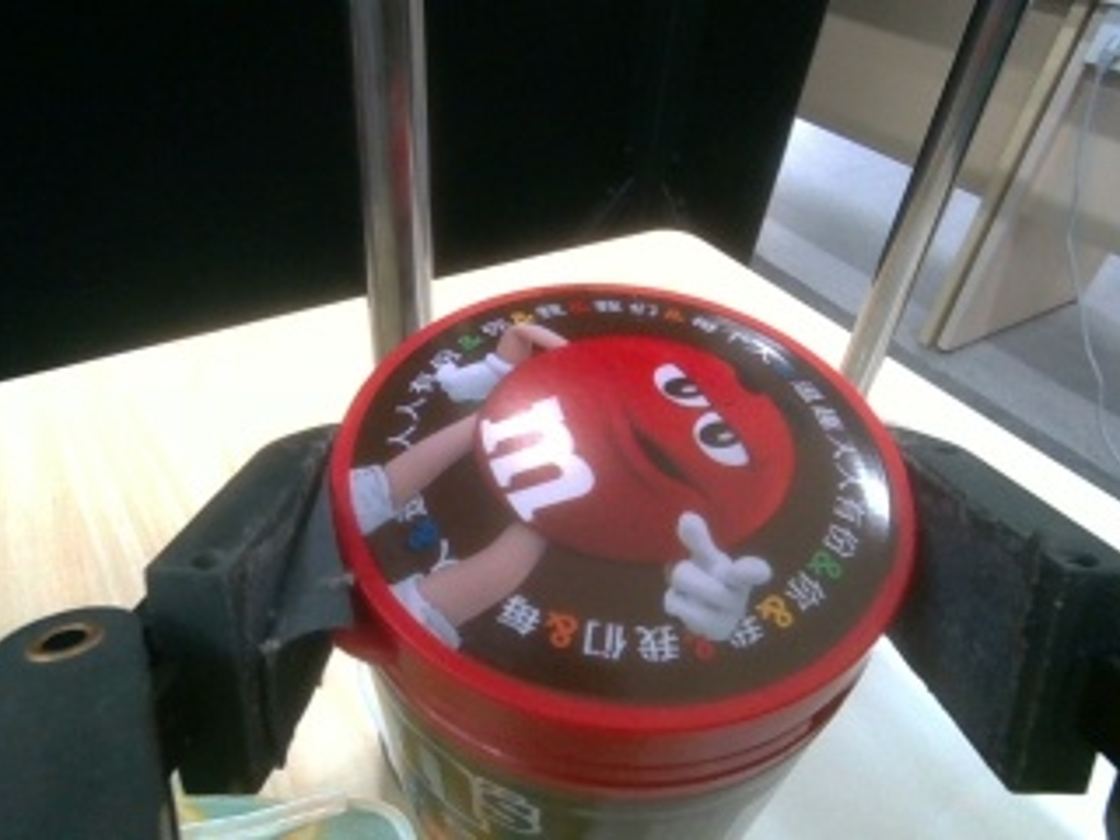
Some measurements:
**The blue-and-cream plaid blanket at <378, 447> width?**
I don't see any blue-and-cream plaid blanket in this image.

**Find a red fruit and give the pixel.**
The camera can't see the red fruit from here.

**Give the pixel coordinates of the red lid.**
<617, 474>

